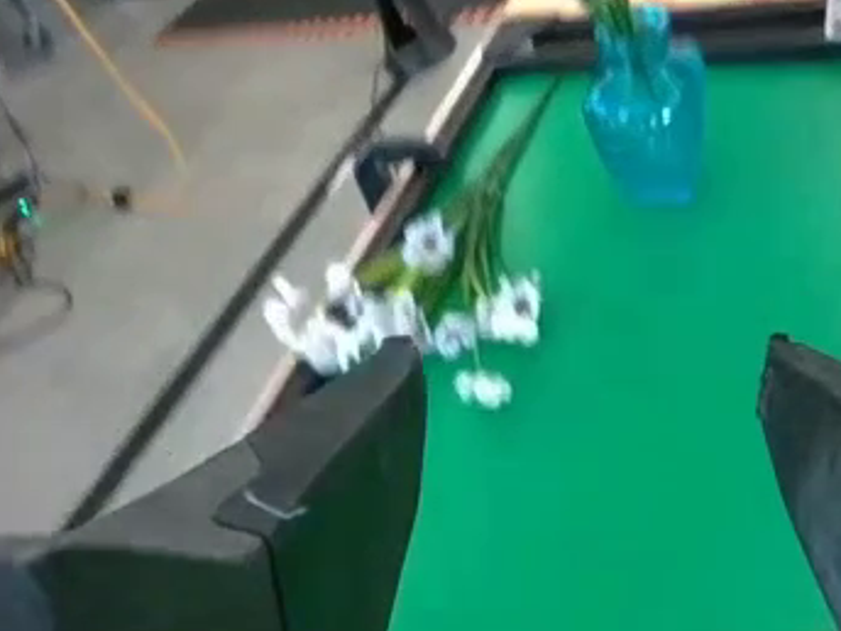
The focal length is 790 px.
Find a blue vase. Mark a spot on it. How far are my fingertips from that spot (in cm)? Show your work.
Where the fingertips would meet: at (601, 373), depth ≈ 11.0 cm
Blue vase: at (644, 108), depth ≈ 48.2 cm
Ahead = object depth - fingertip depth = 48.2 - 11.0 = 37.2 cm
Right of the fingertips ≈ 6.1 cm
Down from the fingertips ≈ -9.5 cm
Distance = √(ahead² + right² + down²) = √(37.2² + 6.1² + (-9.5)²) = 38.9 cm
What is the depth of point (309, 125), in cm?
244.4
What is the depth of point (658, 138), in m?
0.49
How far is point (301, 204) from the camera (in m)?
2.15
